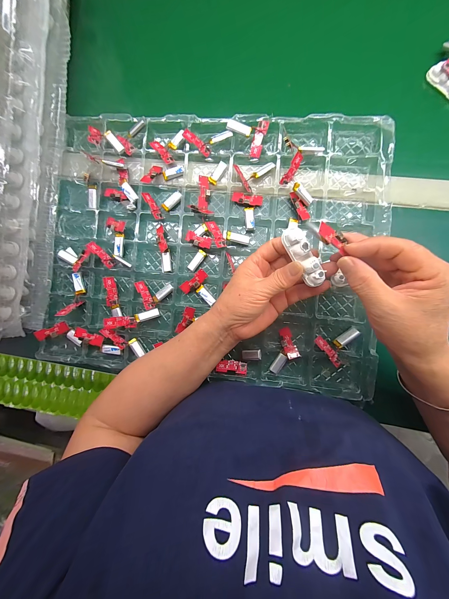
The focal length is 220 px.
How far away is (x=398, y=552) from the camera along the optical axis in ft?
0.511

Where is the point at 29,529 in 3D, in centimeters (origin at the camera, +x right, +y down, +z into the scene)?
(-15.7, 18.4, 17.7)

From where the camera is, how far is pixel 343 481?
0.190 m

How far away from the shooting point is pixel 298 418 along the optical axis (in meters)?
0.236

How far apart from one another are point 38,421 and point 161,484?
2.303 ft

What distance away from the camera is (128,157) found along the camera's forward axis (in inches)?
13.27

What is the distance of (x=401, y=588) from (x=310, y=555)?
5.4cm

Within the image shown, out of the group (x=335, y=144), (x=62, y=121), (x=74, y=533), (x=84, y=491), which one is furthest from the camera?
(x=62, y=121)

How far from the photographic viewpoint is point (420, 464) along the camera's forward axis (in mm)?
249

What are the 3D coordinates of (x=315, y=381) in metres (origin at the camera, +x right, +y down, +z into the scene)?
(0.126, 0.113, 0.305)

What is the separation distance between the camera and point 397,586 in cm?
14.0

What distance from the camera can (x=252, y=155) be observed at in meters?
0.318

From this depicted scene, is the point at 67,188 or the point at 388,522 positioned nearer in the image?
the point at 388,522

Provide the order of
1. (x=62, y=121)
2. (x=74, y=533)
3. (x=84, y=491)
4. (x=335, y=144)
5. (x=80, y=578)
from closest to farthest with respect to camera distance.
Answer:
1. (x=80, y=578)
2. (x=74, y=533)
3. (x=84, y=491)
4. (x=335, y=144)
5. (x=62, y=121)

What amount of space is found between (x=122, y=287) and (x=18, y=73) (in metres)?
0.315

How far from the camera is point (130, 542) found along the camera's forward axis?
15.7cm

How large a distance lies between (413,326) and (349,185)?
221mm

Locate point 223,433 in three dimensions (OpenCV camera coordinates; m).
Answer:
(-0.001, 0.133, 0.219)

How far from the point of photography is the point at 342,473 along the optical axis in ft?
0.635

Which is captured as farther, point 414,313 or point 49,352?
point 49,352

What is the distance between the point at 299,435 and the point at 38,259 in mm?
427

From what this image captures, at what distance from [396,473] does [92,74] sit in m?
0.727

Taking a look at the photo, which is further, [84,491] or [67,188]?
[67,188]
